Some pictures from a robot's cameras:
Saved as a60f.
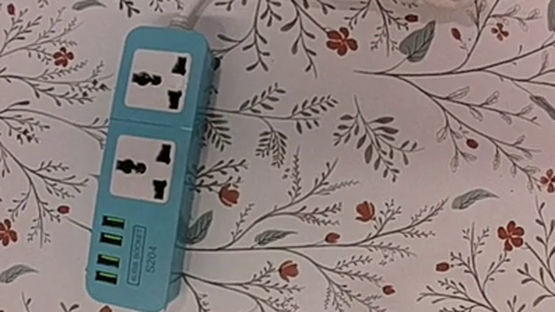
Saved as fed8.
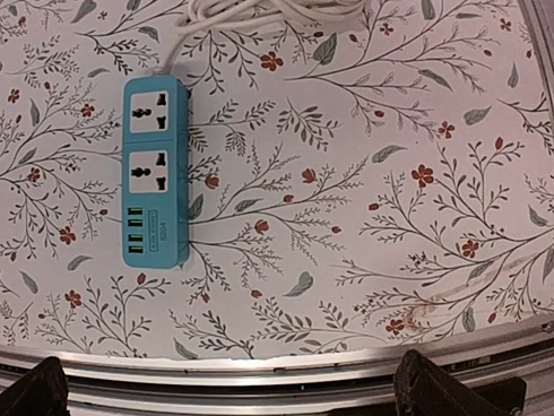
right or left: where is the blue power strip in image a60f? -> left
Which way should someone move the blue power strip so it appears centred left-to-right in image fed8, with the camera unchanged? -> right
